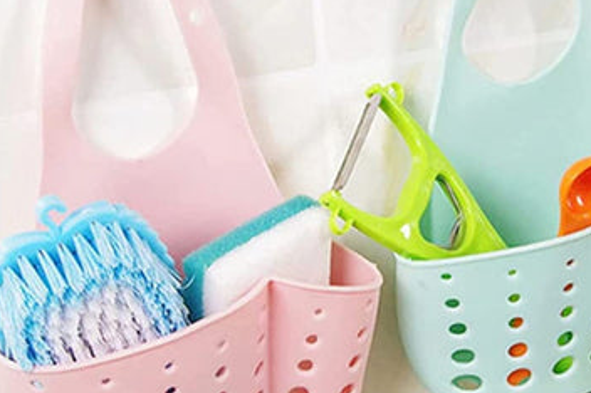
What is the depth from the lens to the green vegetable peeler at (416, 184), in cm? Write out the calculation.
Edges: (371, 88), (481, 255)
Real span across the view ≈ 11.0 cm
Apparent span = √((481 − 371)² + (255 − 88)²) = 200 px
Focal length ≈ 1360 px
Distance from the camera = focal length × real span ÷ apparent span = 1360 × 11.0 ÷ 200 = 74.8 cm
